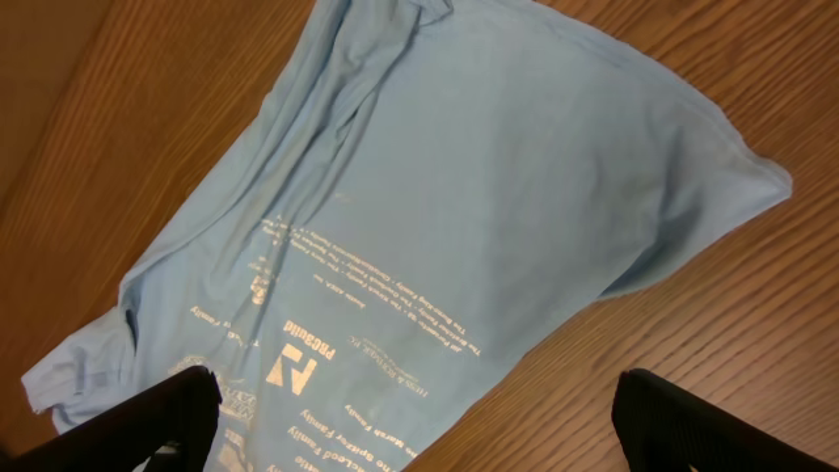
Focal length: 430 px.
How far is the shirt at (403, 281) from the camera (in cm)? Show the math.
Physical size ≈ 32.3 cm
Edges: (270, 92), (483, 394)
Size in pixels = √((483 − 270)² + (394 − 92)²) = 370 px
Distance from the camera = focal length × physical size / size in pixels = 430 × 32.3 / 370 = 37.5 cm
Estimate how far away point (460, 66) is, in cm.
33.0
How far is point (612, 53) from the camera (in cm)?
30.3
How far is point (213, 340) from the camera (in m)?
0.435
